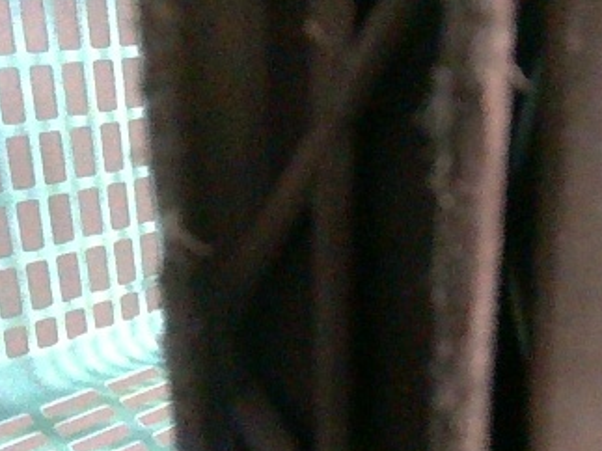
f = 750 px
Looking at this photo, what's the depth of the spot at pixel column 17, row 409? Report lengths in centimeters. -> 32.4 centimeters.
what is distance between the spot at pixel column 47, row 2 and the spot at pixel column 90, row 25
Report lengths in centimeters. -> 2.0 centimeters.
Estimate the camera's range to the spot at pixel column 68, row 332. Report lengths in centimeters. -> 34.0 centimeters.
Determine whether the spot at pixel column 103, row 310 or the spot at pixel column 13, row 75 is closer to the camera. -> The spot at pixel column 13, row 75.
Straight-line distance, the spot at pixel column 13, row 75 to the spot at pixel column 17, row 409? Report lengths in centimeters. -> 14.1 centimeters.
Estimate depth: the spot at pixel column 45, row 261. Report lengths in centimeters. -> 32.8 centimeters.
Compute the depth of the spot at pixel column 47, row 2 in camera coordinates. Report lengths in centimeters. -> 30.6 centimeters.
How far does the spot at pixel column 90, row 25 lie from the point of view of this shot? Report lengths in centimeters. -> 32.0 centimeters.
